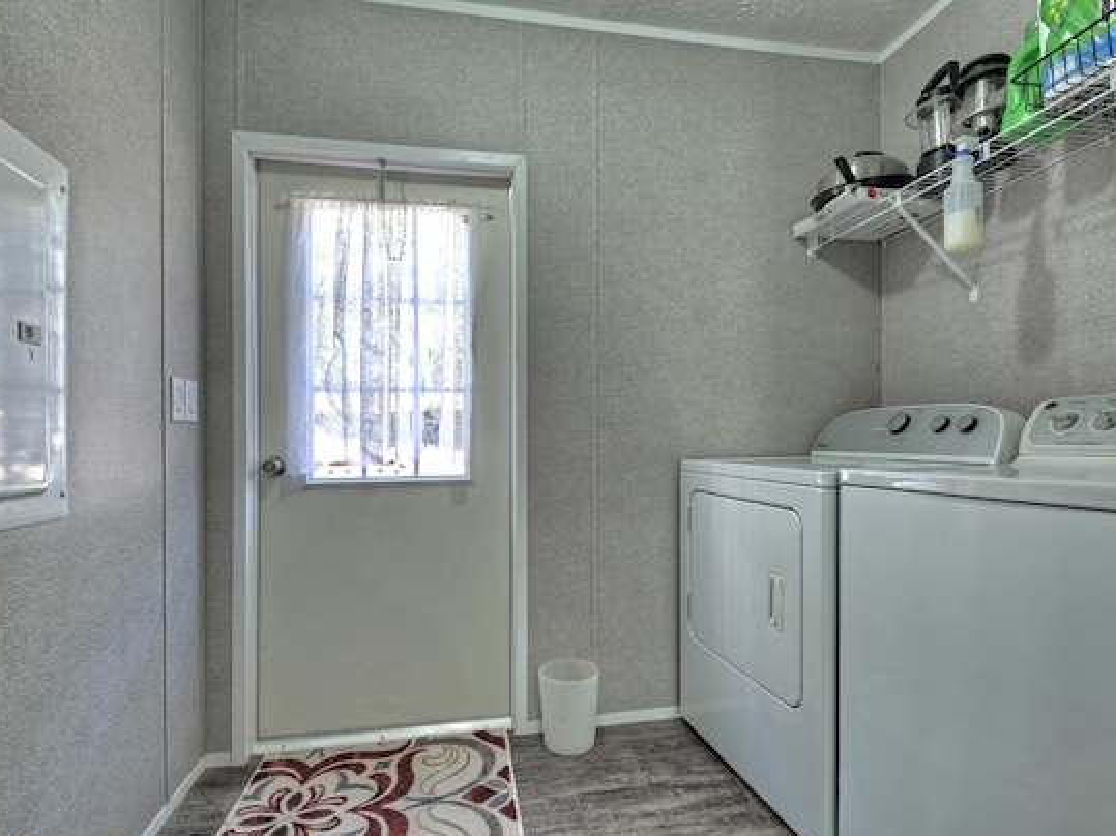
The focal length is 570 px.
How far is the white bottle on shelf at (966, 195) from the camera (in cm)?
147.5
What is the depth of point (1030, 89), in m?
1.37
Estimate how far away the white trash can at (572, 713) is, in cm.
181.7
